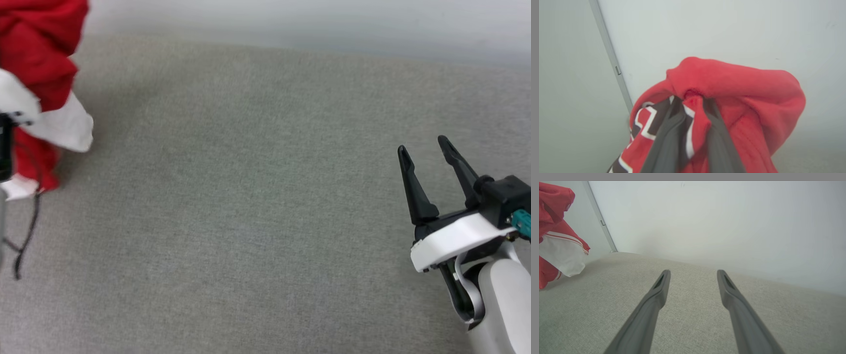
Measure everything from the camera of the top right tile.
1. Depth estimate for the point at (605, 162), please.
roughly 60.9 centimetres
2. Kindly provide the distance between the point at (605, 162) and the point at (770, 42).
roughly 69.1 centimetres
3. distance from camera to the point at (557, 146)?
roughly 45.2 centimetres
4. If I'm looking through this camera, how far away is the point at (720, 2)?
roughly 42.7 centimetres
